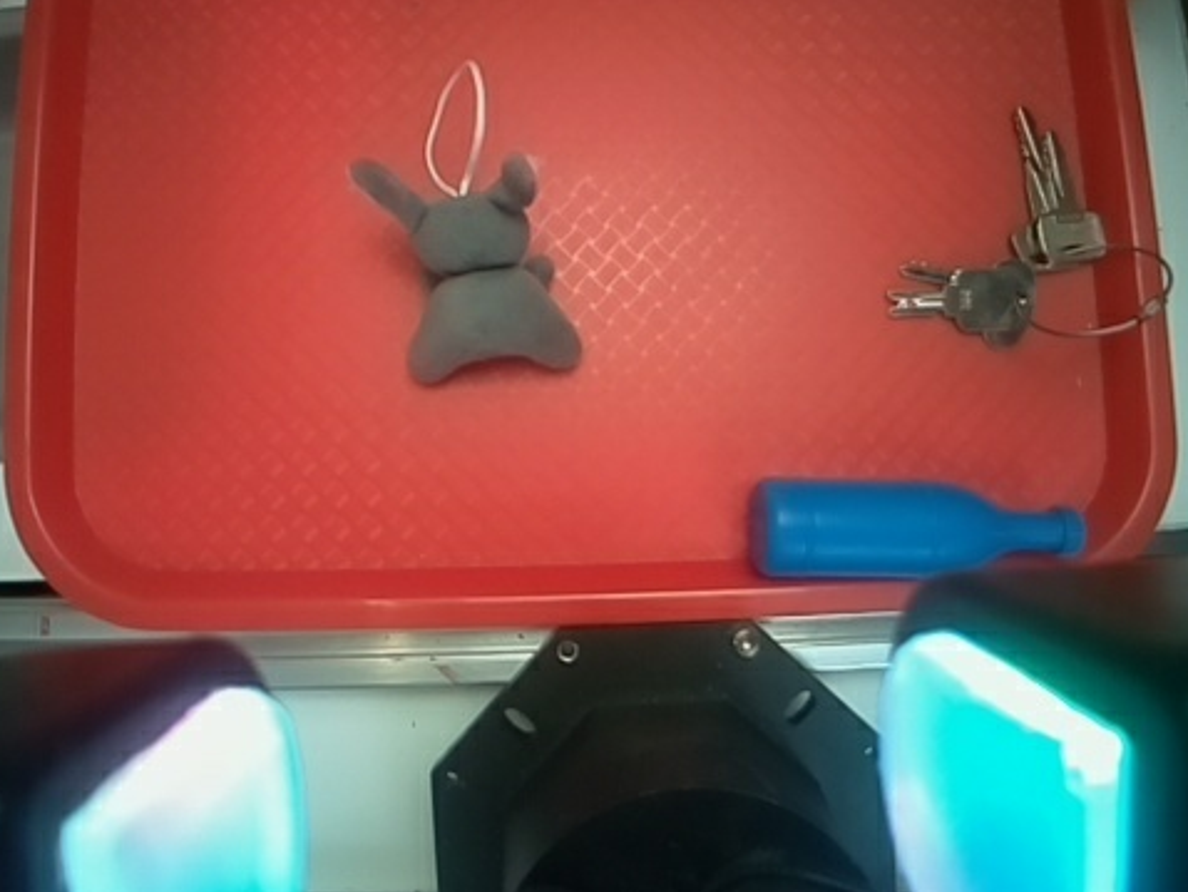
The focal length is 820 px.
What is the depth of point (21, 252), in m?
0.271
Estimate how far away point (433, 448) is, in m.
0.286
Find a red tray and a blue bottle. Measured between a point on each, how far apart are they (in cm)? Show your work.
Red tray: pixel (93, 542), depth ≈ 27.7 cm
Blue bottle: pixel (910, 527), depth ≈ 26.2 cm
Difference in the image plane ≈ 27.6 cm
Depth difference = 27.7 − 26.2 = 1.5 cm
Total distance = √(difference in the image plane² + depth difference²) = √(27.6² + 1.5²) = 27.6 cm
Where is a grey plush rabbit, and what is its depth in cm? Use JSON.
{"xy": [475, 269], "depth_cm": 26.5}
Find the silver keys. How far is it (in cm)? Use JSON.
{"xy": [1017, 257], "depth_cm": 29.8}
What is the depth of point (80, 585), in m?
0.267
